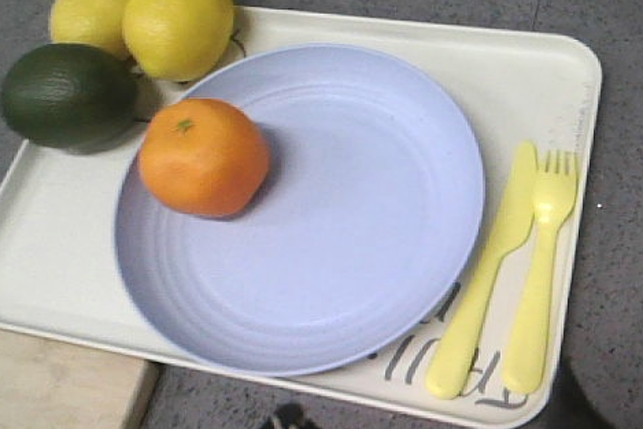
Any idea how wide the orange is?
7.1 centimeters

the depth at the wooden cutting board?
38.3 centimeters

